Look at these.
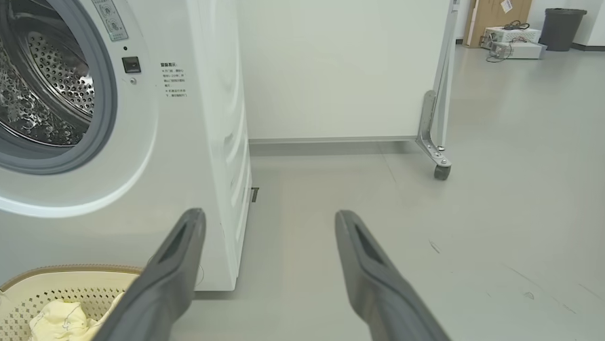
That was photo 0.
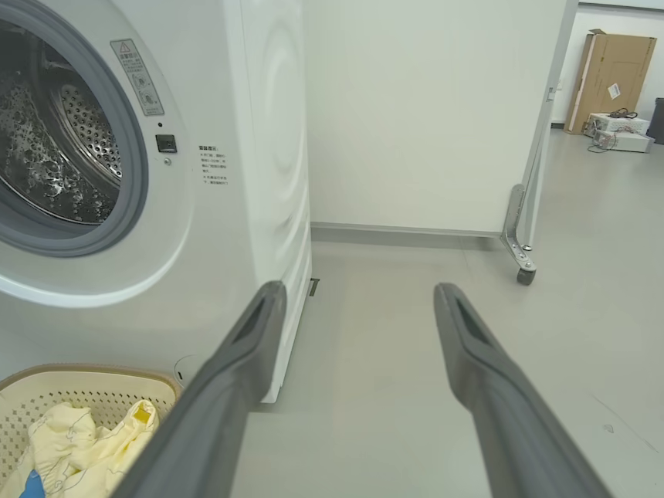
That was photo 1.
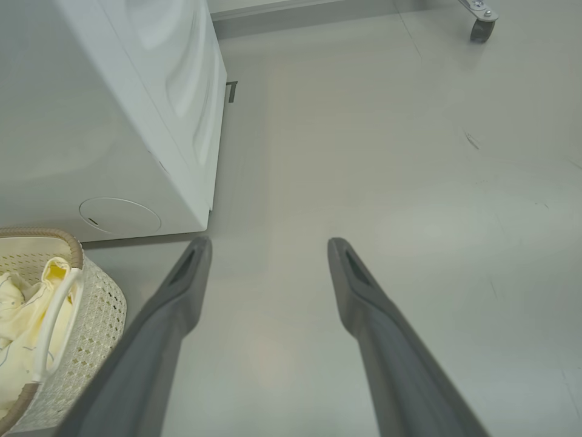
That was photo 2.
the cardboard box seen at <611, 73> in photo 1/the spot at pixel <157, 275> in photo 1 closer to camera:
spot at pixel <157, 275> in photo 1
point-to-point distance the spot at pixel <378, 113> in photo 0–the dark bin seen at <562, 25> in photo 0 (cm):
238.0
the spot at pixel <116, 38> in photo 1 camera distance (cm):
42.0
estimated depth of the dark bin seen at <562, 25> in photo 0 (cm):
271.8
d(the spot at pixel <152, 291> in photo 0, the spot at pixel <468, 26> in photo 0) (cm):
340.6
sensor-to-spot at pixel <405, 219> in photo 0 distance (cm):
93.8
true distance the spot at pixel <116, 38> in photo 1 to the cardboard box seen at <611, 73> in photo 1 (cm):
320.6
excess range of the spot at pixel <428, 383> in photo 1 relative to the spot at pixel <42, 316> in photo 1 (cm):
15.0
